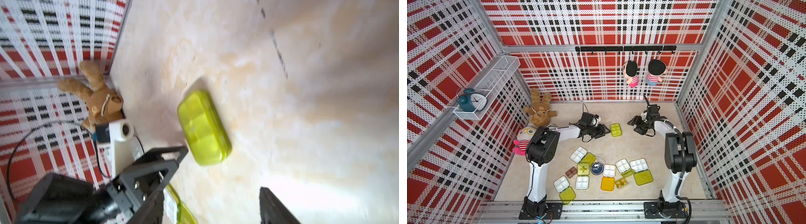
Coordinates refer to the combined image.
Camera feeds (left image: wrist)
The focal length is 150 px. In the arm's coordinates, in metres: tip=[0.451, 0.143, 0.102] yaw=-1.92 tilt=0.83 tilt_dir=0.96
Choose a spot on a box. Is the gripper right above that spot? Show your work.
Box: pixel (204, 127)
Where the gripper would land: (274, 152)
Error right in the picture ≈ -0.089 m
Error up in the picture ≈ 0.008 m
Picture right, in the arm's axes = (cos(yaw), sin(yaw)) = (cos(-1.92), sin(-1.92)) = (-0.342, -0.940)
Picture up, in the arm's axes = (-sin(yaw), cos(yaw)) = (0.940, -0.342)
Move = error right × picture right + error up × picture up = -0.089 × (-0.342, -0.940) + 0.008 × (0.940, -0.342) = (0.038, 0.081) m
Goal = tip + move = (0.451, 0.143) + (0.038, 0.081) = (0.489, 0.224) m
Distance to move = √(0.038² + 0.081²) = 0.089 m
Lined up (within 0.02 m)? 0.089 ≥ 0.02, so no
